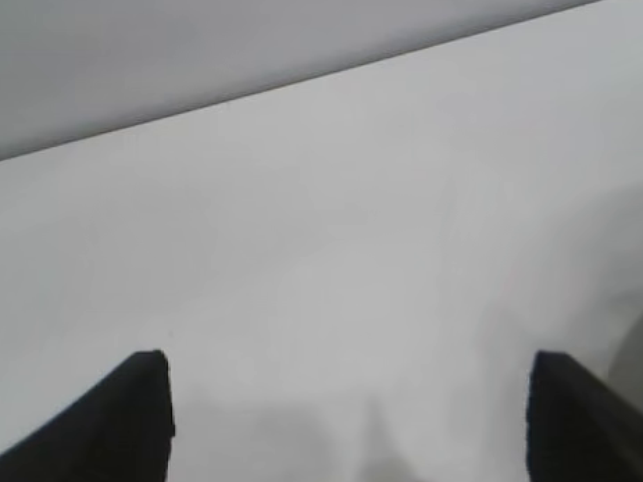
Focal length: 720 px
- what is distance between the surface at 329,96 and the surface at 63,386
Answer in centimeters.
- Roughly 19.6 centimeters.
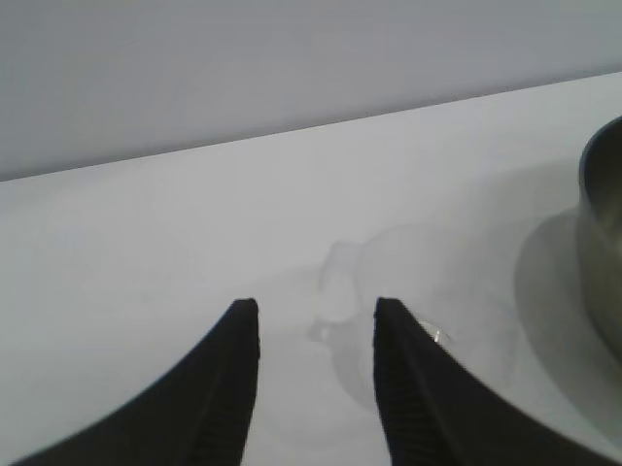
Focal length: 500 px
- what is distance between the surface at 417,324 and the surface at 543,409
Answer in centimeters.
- Roughly 19.5 centimeters.
